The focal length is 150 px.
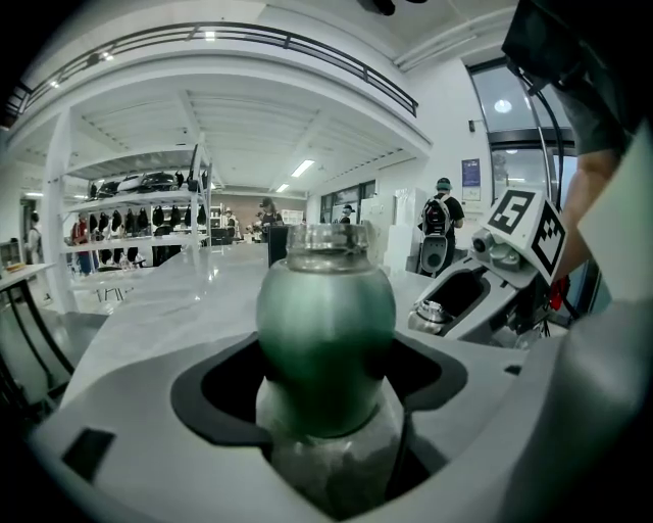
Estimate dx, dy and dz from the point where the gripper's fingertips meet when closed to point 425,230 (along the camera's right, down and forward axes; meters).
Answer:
(1.229, -0.394, 1.554)

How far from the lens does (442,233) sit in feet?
4.902

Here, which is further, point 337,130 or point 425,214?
point 337,130

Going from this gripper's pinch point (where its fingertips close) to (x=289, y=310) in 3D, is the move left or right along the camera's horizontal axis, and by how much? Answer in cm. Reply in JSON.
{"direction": "left", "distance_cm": 2.9}

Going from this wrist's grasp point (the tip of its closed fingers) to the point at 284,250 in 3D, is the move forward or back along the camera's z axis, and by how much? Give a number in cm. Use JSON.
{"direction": "forward", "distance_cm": 23.7}

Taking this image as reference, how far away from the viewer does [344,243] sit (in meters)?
0.091

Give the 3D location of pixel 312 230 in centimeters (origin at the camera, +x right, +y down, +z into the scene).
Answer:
(-0.7, -1.7, 9.2)

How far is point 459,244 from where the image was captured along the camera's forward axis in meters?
1.989

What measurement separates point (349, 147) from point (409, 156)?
4.193 feet

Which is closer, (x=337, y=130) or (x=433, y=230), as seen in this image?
(x=433, y=230)

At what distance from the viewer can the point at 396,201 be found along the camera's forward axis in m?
2.750

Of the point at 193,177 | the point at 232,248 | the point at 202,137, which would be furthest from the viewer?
the point at 202,137

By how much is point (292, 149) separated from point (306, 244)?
12.647ft

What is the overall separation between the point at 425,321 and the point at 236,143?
396.1 cm

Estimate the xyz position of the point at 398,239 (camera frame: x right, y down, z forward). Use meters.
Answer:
(1.355, -0.344, 2.650)

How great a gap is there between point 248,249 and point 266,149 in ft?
11.163

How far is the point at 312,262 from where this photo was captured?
92 millimetres

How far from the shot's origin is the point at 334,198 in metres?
5.377

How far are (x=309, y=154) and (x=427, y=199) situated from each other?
2.784 m

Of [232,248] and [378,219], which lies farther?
[378,219]

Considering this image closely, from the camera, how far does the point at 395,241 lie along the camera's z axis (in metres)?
2.717

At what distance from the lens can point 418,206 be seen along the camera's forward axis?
2.426 m

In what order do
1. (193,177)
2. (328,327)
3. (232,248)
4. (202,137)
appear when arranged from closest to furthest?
(328,327) → (232,248) → (193,177) → (202,137)

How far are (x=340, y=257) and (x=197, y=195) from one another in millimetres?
1567

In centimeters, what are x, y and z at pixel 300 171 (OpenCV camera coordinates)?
(-58.7, -214.3, 346.4)

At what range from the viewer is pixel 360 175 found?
4040mm

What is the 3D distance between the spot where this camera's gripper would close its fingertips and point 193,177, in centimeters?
160.2
